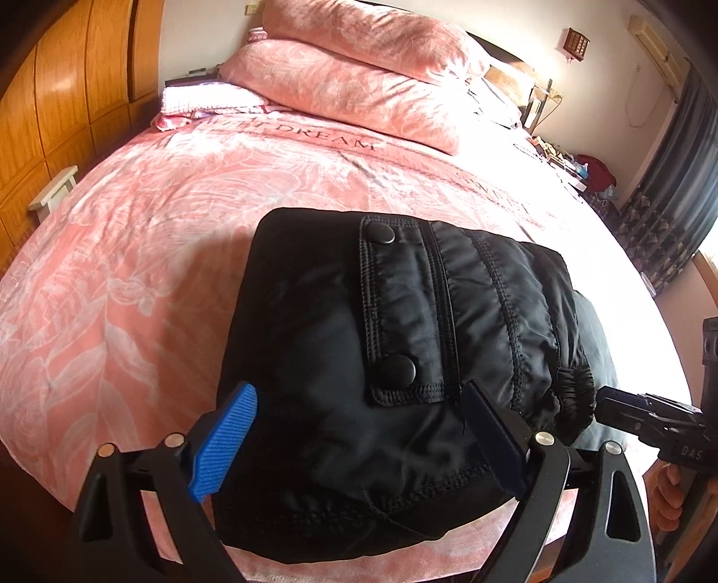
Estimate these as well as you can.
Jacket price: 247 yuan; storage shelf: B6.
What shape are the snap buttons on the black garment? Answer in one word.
Round
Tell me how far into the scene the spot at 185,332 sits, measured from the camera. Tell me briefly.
From where the picture was taken, the spot at 185,332 is about 18.6 centimeters away.
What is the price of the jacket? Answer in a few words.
247 yuan
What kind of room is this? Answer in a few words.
A bedroom
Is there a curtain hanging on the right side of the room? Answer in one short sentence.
Yes, a dark curtain hangs on the right.
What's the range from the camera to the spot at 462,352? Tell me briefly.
The estimated depth of the spot at 462,352 from the camera is 12.4 centimeters.
